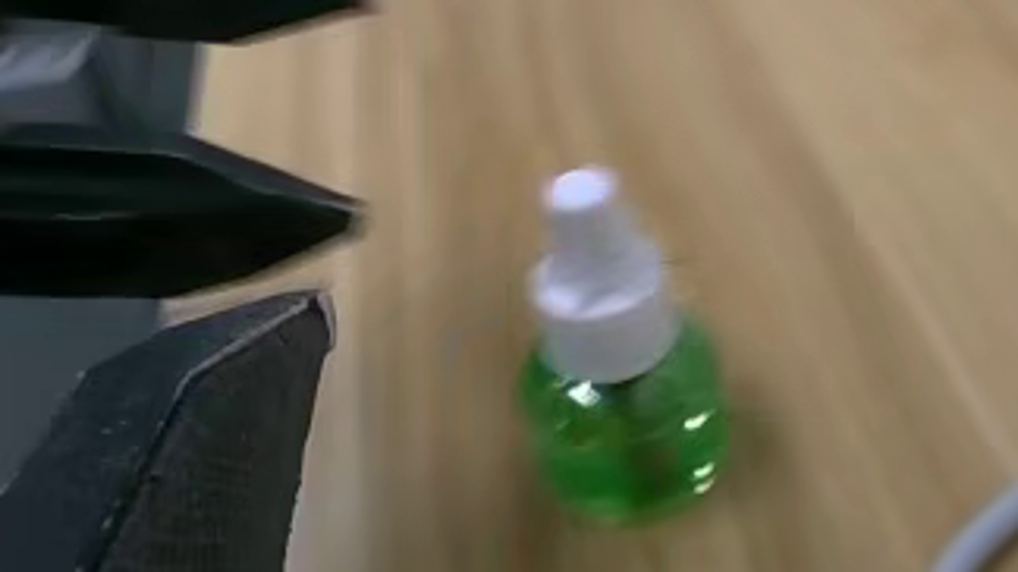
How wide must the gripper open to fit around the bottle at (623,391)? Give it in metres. Something like 0.04 metres.
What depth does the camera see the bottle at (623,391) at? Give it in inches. That's 10 inches.
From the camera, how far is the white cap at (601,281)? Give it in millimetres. It's about 236 millimetres away.
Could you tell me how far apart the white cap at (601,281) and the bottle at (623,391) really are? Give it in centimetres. Estimated: 3 centimetres.
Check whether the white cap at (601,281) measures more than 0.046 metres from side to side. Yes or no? no
